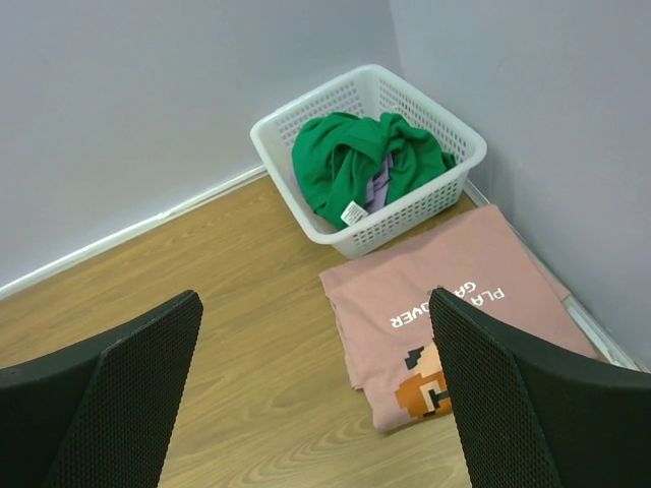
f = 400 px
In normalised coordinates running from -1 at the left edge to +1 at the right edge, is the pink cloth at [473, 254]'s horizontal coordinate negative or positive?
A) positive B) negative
A
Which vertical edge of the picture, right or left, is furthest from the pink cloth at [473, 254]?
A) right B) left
B
